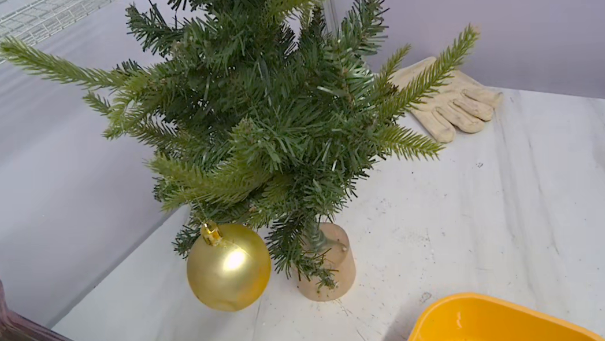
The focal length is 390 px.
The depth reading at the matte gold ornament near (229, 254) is 25 cm.
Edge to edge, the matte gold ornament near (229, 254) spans 5 cm.
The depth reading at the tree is 29 cm.
